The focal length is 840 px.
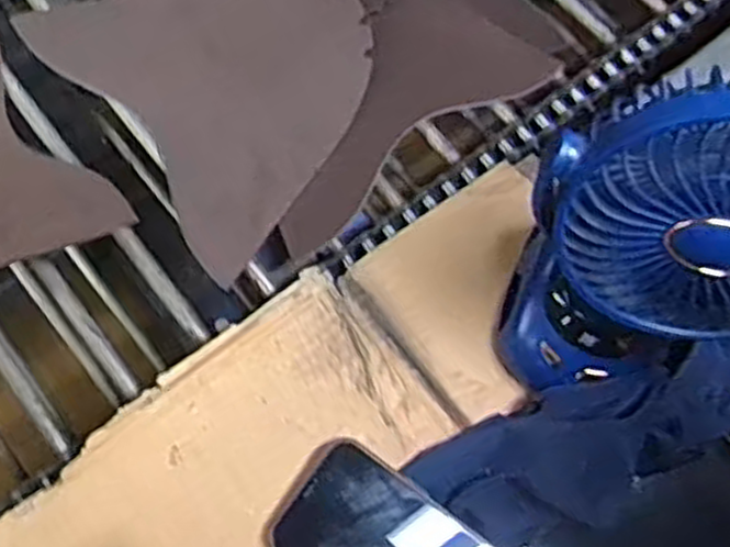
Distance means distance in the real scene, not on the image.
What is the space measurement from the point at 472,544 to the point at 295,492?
10.3 centimetres

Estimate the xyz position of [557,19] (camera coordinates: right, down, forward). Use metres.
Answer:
(0.145, -0.197, 0.671)

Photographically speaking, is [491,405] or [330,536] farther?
[491,405]

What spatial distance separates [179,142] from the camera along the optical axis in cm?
58.6

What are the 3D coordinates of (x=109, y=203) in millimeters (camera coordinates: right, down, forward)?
(-166, -45, 524)

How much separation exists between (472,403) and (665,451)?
10.8 cm

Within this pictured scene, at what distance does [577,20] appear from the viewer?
2.220 ft

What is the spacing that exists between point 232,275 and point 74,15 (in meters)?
0.232

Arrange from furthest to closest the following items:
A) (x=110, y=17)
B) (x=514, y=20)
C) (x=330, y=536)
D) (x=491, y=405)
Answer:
(x=514, y=20)
(x=110, y=17)
(x=491, y=405)
(x=330, y=536)

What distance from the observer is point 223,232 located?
0.571 m

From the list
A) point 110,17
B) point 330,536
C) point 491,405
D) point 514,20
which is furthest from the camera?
point 514,20

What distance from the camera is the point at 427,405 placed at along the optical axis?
0.536 metres

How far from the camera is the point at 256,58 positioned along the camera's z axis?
614 millimetres

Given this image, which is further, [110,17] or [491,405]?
[110,17]

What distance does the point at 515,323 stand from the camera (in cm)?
54.8

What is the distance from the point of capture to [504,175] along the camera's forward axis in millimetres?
591

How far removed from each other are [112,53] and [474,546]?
0.411m

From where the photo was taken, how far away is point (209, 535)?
0.487 m

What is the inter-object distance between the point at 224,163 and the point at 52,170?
0.396 feet

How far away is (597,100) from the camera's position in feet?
2.155

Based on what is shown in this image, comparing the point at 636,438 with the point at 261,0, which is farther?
the point at 261,0

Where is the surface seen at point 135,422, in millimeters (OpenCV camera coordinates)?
(-138, 90, 495)

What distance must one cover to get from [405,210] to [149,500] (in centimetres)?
26.3
